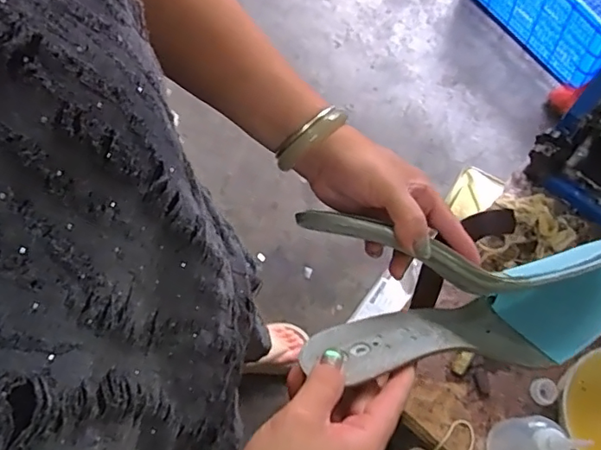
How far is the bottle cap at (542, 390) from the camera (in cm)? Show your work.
Edge pixels: (528, 391), (559, 391)
Physical size ≈ 3.6 cm
Size in the image = 559 - 528 = 31 px
Focal length ≈ 530 px
Depth = focal length · physical size / size in the image = 530 · 3.6 / 31 = 61.5 cm
